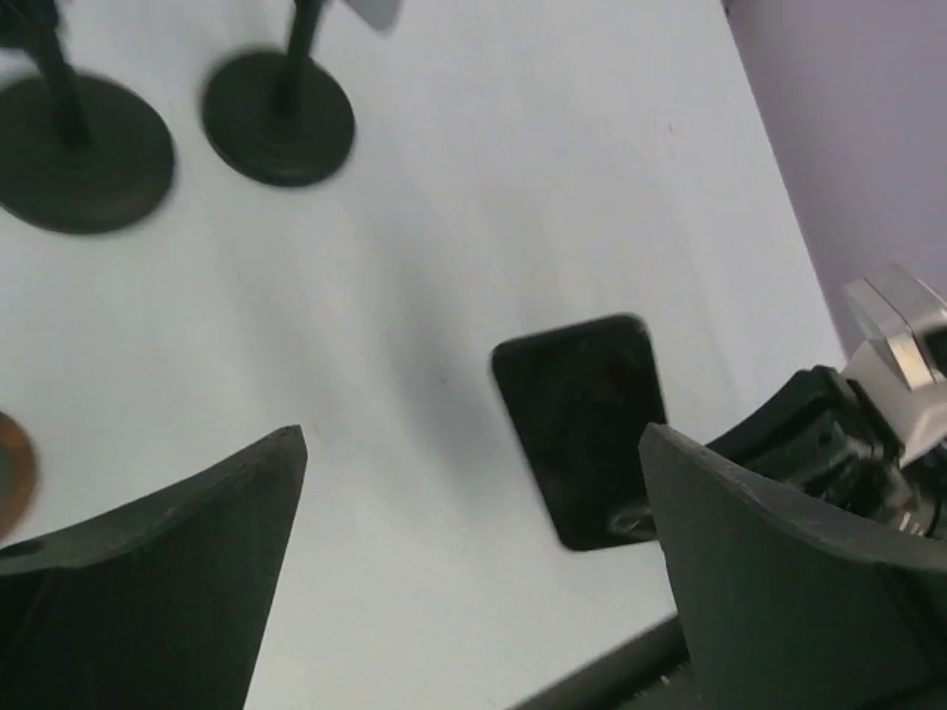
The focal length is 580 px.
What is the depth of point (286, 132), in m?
0.427
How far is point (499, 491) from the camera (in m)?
0.462
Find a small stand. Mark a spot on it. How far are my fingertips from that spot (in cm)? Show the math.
Where the fingertips would meet: pixel (471, 428), depth ≈ 14.9 cm
Small stand: pixel (277, 117), depth ≈ 42.5 cm
Ahead = object depth − fingertip depth = 42.5 − 14.9 = 27.6 cm
Right of the fingertips ≈ -14.7 cm
Down from the fingertips ≈ -19.7 cm
Distance = √(ahead² + right² + down²) = √(27.6² + (-14.7)² + (-19.7)²) = 37.0 cm
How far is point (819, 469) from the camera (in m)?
0.254
